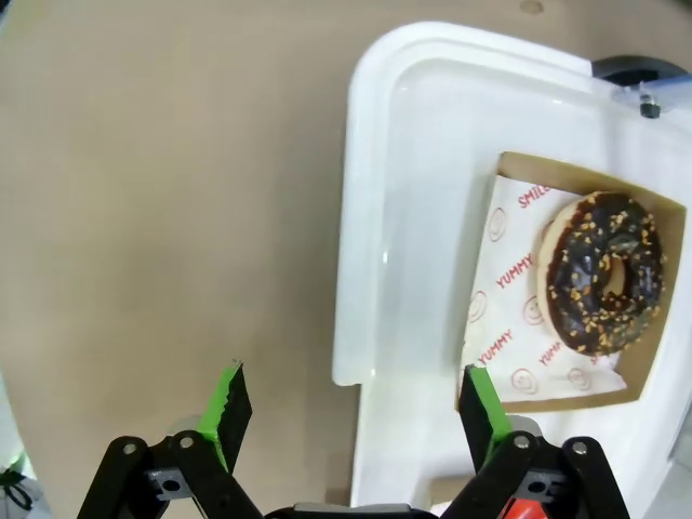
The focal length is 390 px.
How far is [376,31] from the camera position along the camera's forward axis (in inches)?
7.11

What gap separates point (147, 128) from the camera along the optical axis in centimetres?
18.3

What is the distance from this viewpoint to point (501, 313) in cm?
20.7

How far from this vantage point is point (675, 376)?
0.755ft

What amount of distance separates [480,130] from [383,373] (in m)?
0.140

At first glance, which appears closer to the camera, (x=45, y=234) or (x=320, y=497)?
(x=45, y=234)

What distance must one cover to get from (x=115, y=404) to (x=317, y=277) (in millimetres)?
160

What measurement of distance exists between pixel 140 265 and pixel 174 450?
0.453 ft

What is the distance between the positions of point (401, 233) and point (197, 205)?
107 mm

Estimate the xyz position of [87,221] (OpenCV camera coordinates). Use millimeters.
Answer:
(-149, -27, 191)

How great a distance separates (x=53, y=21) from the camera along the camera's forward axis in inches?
6.41

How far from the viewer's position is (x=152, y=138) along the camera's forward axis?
18.5 cm

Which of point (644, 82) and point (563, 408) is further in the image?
point (563, 408)

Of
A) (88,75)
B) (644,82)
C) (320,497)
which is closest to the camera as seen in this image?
(644,82)

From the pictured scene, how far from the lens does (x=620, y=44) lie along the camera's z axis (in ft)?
0.607

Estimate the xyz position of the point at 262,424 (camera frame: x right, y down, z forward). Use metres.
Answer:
(-0.050, 0.094, 0.220)

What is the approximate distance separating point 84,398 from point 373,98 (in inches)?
9.97

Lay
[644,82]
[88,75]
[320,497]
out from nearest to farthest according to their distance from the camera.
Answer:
[644,82], [88,75], [320,497]

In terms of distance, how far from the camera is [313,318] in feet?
0.683

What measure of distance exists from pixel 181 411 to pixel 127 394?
3.8cm

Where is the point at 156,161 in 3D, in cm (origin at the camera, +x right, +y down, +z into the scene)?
(-10.1, -5.7, 18.7)

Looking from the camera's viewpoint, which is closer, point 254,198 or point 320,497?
point 254,198

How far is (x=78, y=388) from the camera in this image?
211mm
